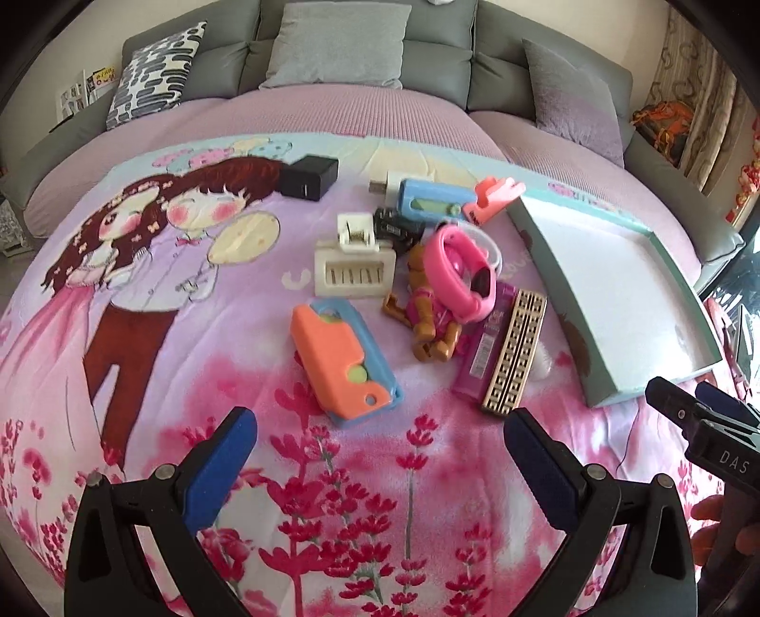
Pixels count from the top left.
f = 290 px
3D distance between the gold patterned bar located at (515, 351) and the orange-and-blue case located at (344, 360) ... 10 centimetres.
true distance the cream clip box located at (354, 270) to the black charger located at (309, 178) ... 11 centimetres.
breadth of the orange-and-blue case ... 4 centimetres.
